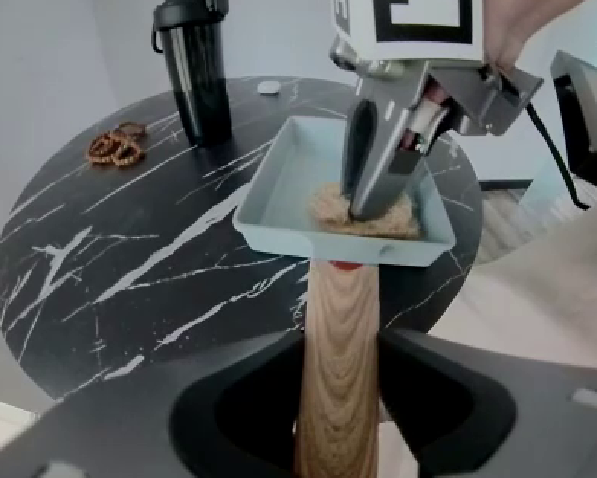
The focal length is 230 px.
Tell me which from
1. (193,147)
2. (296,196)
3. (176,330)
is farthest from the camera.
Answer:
(193,147)

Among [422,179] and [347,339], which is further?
[422,179]

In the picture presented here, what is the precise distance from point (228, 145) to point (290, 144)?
97 mm

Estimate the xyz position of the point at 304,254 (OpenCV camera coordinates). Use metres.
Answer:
(0.004, 0.012, 0.177)

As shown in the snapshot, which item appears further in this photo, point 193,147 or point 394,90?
point 193,147

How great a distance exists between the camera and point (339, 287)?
4.59 inches

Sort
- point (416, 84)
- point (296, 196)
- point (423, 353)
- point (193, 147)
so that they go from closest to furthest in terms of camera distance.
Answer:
point (423, 353) → point (416, 84) → point (296, 196) → point (193, 147)

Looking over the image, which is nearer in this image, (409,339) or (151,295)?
(409,339)

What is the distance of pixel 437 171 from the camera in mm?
258

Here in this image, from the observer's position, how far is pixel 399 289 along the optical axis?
0.526 feet

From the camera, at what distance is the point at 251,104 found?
0.42 metres

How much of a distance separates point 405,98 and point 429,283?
0.444 feet

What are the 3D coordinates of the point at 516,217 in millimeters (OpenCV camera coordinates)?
(1436, -116, 1116)

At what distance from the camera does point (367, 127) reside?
6.59 inches

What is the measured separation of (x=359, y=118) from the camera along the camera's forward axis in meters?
0.17

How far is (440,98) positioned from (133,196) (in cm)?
31.0

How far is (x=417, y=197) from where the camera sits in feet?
0.67

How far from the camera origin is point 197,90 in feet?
0.84

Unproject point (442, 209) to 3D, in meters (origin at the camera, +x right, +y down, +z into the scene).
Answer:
(0.115, -0.022, 0.162)

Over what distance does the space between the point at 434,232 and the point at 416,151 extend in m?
0.07

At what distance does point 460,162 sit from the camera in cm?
27.4

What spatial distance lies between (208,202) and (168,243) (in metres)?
0.06

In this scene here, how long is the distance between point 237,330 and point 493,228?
4.978ft
